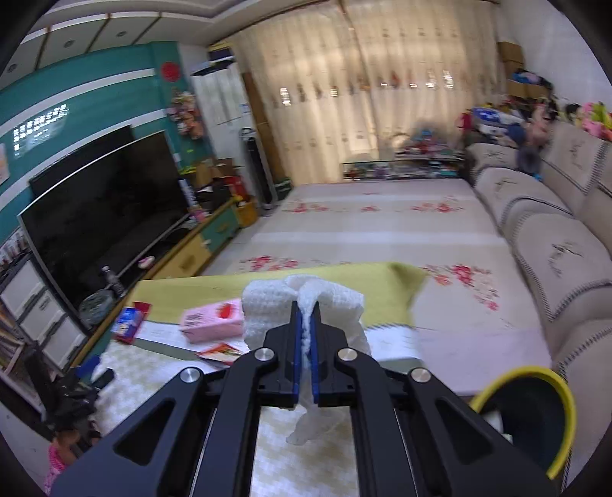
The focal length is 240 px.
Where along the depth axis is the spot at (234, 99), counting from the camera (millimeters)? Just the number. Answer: 2052
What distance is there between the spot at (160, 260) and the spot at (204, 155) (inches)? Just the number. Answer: 56.0
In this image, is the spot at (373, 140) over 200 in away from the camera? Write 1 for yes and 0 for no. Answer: 0
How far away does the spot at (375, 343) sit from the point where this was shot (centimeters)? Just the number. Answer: 28.8
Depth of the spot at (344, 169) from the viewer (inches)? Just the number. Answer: 96.6
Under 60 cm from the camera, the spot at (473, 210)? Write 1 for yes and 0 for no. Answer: 0
